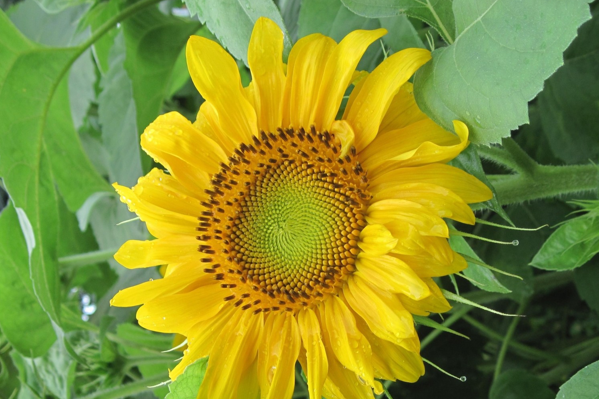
Looking through the camera, the orange pollen ring @ (283, 220) is about 46.9 centimeters away.
The difference in camera distance, the point at (34, 190) minus the point at (303, 146), is 7.7 centimeters.
The distance between the camera and the green leaf @ (16, 289) comes out to 57.5 centimeters.
The direct distance between the green leaf @ (16, 289) and the orange pollen ring @ (283, 220) works out to 19.2 centimeters.
The point at (225, 354) lies at roughly 45.0 centimeters from the camera.
In camera coordinates, the point at (286, 213) has a depth of 46.9 centimeters.
In the real scene, the point at (34, 190) and the point at (303, 146) are separated by 16.1 centimeters, point to point.
